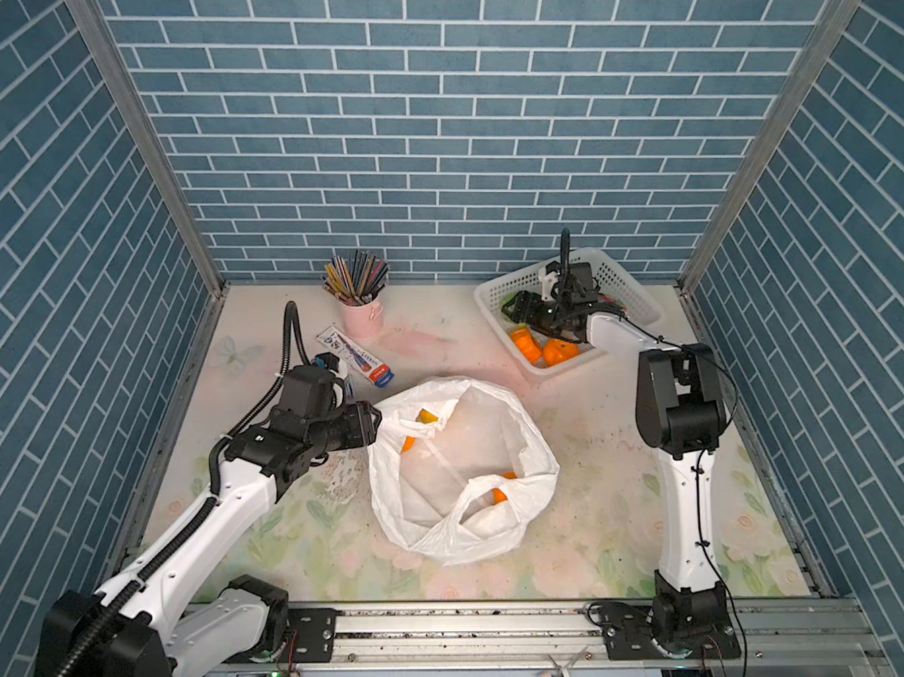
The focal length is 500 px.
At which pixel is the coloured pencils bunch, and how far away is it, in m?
(358, 277), 1.072 m
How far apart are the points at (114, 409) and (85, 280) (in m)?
0.23
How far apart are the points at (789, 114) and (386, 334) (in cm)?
90.3
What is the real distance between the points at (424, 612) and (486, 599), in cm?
10.1
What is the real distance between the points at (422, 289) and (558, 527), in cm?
62.6
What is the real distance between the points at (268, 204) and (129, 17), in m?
0.39
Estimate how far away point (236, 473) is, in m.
0.54
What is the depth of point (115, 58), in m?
0.84
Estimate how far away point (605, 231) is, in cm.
114.8
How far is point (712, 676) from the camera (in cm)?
72.2
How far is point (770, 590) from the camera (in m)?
0.80
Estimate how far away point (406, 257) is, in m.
1.22
